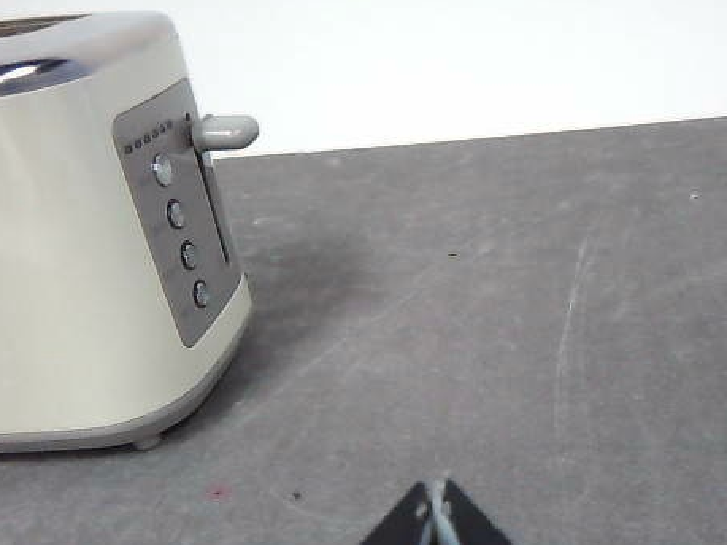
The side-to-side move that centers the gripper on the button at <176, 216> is 0.121 metres to the left.
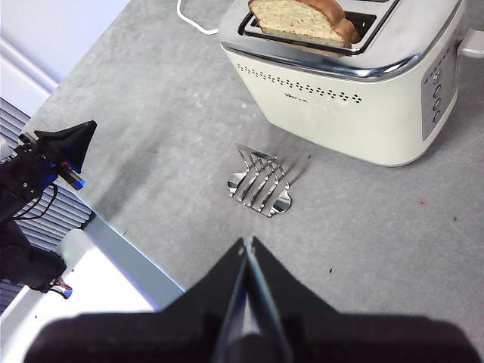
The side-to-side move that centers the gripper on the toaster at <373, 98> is 0.116 metres to the right.
